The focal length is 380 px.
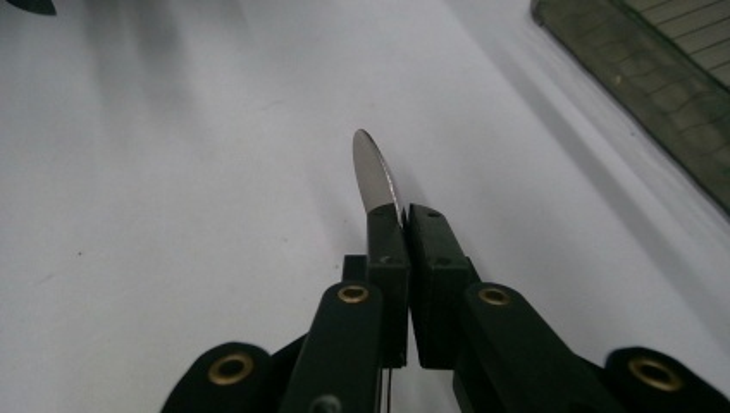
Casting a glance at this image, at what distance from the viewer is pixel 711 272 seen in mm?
120

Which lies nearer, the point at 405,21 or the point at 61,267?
the point at 61,267

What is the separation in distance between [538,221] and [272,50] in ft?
0.472

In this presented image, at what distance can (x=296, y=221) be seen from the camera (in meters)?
0.140

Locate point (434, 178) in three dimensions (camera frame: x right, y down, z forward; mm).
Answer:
(27, -11, 144)

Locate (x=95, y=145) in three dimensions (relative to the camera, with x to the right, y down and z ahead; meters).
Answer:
(-0.119, -0.027, 0.165)

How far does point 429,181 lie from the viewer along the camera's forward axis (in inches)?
5.64

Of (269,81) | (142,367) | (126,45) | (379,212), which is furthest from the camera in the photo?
(126,45)

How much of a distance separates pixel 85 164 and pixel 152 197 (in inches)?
1.55

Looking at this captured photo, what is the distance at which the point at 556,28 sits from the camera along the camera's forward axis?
0.166 m

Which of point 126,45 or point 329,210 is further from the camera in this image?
point 126,45

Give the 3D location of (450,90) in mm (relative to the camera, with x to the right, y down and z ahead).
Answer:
(37, -51, 163)

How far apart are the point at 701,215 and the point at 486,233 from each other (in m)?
0.074

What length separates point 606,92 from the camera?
0.155 meters

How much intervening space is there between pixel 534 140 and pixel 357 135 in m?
0.070

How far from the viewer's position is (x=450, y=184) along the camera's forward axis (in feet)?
0.465

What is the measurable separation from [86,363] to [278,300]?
65 mm

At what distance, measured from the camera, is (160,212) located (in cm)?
14.7

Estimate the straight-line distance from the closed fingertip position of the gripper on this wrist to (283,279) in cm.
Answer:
4.5

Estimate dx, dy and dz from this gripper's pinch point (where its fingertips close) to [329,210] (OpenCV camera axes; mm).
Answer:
(-22, -5, 29)

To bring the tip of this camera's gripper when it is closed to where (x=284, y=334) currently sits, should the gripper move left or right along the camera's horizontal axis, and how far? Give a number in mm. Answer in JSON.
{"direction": "left", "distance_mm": 35}

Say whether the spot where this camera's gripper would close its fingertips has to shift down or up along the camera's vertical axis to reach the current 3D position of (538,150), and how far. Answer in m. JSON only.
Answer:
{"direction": "up", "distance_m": 0.028}

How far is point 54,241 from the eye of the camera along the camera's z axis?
144 millimetres

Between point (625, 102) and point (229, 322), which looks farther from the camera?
point (625, 102)

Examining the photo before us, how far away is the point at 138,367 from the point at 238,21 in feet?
0.551

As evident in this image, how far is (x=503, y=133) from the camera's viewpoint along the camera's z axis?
0.151 metres

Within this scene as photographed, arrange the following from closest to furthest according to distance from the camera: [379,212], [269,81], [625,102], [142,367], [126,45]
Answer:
[379,212], [142,367], [625,102], [269,81], [126,45]
